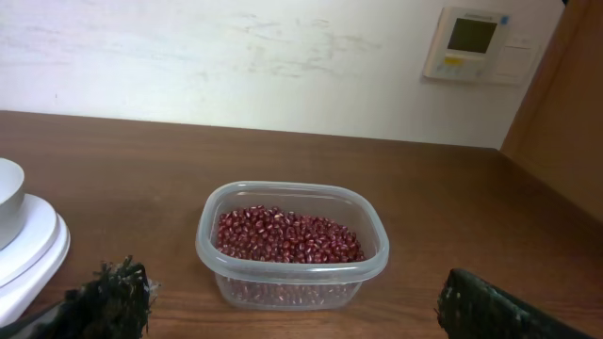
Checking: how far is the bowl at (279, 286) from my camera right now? 243 millimeters
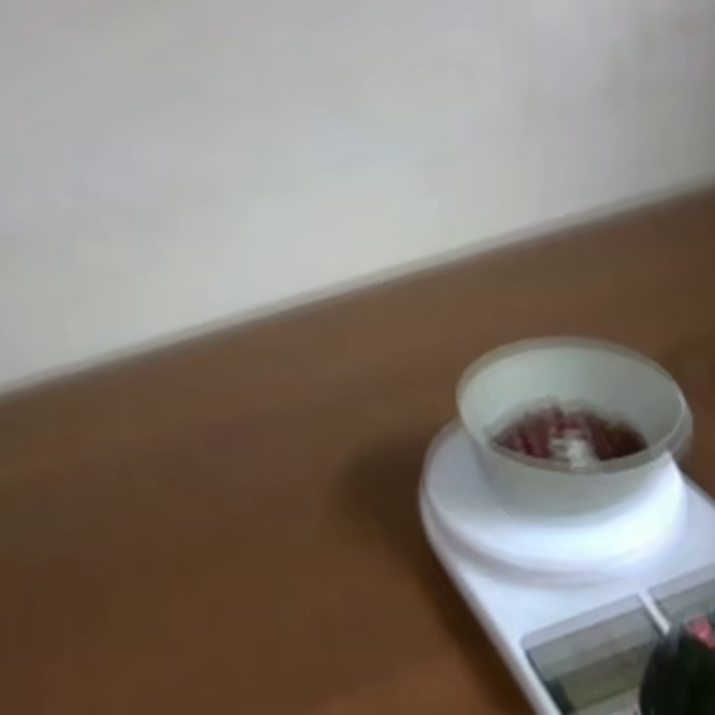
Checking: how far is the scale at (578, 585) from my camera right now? 378 millimeters
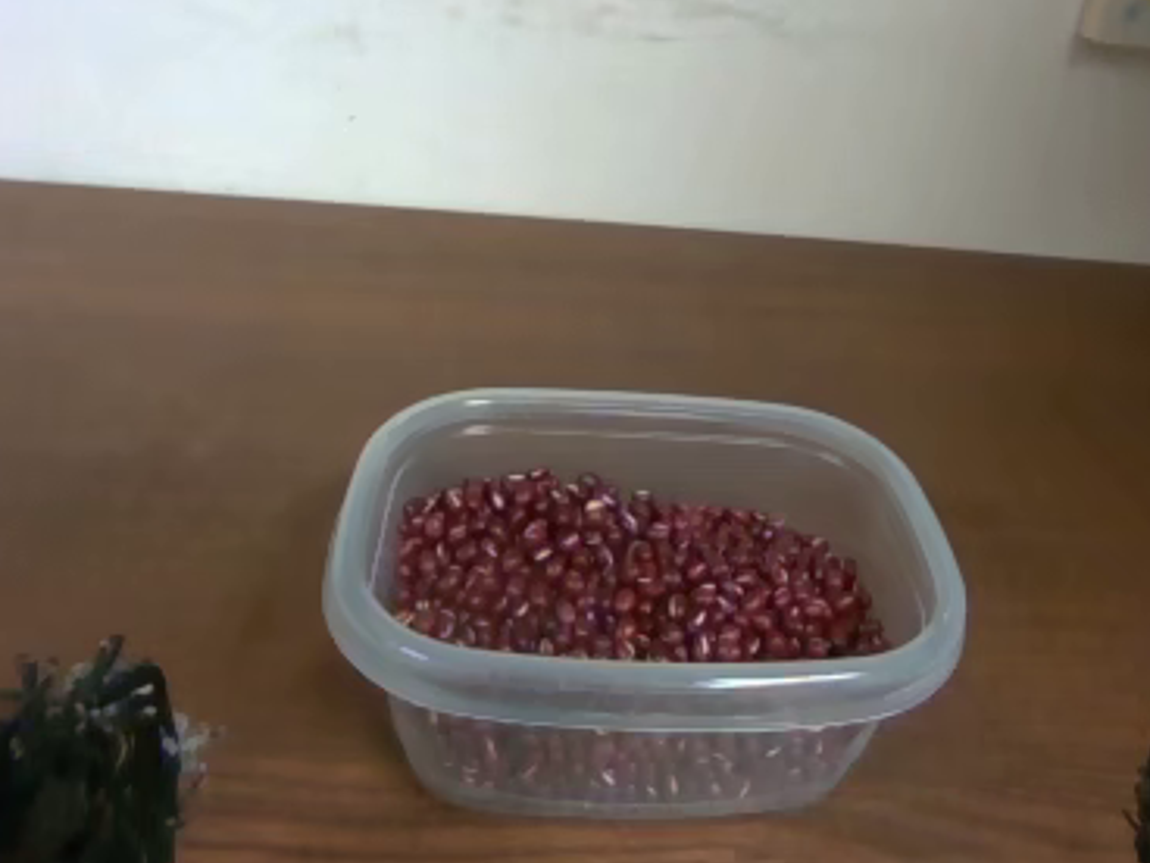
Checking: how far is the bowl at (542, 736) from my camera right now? 239 millimeters
